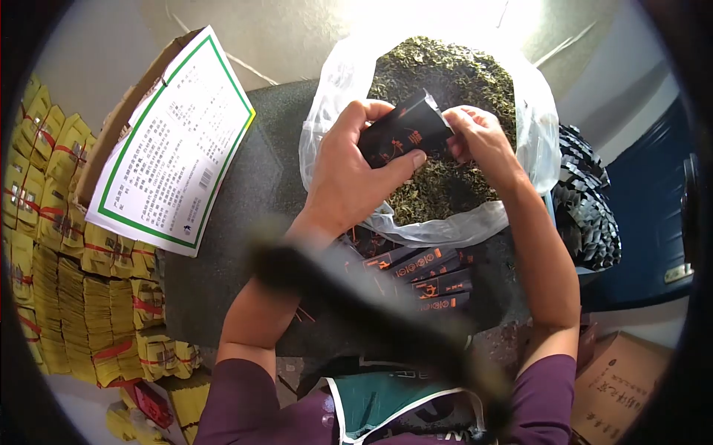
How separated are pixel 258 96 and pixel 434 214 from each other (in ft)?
1.621

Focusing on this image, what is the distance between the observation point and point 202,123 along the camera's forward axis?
12.04 inches

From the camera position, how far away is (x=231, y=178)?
0.409 metres

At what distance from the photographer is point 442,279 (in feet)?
1.054

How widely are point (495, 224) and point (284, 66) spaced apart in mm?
569

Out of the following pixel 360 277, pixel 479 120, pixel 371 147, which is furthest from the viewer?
pixel 360 277

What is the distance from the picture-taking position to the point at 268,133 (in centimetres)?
44.5

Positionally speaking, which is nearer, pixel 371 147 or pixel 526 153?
pixel 371 147

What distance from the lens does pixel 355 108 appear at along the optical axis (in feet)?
0.595

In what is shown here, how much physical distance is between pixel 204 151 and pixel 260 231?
0.180 metres

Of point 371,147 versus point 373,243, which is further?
point 373,243

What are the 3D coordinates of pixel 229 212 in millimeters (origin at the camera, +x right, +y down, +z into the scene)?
(-231, -1, 384)

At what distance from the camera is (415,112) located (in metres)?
0.167

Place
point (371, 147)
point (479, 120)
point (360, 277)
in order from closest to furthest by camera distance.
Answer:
point (371, 147), point (479, 120), point (360, 277)

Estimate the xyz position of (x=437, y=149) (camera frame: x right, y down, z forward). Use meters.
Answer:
(0.136, -0.103, 0.343)

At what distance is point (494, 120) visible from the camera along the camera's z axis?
0.750 ft

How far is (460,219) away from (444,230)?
27 mm

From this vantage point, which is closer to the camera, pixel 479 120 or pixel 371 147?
pixel 371 147

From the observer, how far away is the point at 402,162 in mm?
189

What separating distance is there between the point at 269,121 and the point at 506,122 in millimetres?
465

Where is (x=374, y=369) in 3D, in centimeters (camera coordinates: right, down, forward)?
(3.9, 29.1, 34.9)

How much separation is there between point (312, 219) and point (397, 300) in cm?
20.4

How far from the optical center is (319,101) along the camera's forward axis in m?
0.236
